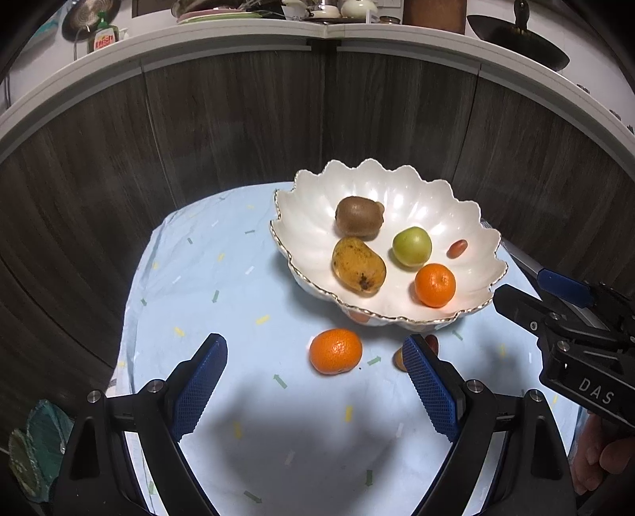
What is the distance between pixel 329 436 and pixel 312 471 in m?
0.035

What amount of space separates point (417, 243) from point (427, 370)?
7.88 inches

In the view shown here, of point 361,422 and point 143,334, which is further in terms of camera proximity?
point 143,334

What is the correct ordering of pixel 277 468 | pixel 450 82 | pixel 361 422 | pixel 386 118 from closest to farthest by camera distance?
pixel 277 468 → pixel 361 422 → pixel 450 82 → pixel 386 118

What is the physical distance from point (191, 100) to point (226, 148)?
138 mm

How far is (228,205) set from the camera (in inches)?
14.78

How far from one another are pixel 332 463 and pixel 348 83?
688 millimetres

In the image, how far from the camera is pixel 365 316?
17.7cm

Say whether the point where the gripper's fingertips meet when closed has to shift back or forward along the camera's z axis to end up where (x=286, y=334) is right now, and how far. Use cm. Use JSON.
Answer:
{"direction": "forward", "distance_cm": 10.2}

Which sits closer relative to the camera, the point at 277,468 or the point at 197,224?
the point at 277,468

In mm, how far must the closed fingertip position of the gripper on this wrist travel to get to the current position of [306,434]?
108

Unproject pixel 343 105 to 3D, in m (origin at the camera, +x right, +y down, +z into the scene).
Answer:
(0.075, -0.417, 0.515)

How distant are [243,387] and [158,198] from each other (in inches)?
15.63

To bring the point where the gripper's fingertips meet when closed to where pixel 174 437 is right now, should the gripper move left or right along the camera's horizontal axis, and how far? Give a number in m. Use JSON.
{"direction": "left", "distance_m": 0.040}

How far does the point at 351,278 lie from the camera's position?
0.242 metres

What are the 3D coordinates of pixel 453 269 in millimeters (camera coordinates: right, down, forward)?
(179, 0, 277)

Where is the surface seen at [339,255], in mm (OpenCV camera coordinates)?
(26, -15, 256)

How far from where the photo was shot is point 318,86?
1.655ft

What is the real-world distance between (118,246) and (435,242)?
0.564m

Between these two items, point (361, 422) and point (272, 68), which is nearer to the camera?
point (361, 422)

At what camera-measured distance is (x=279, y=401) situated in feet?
0.612

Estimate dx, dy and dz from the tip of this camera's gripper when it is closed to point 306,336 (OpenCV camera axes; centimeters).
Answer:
(-0.7, 3.1, 10.1)

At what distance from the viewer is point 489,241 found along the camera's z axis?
0.249 meters

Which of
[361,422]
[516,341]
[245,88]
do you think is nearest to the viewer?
[361,422]

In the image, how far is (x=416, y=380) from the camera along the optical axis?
0.092 meters

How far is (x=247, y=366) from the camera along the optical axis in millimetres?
207

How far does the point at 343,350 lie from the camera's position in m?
0.185
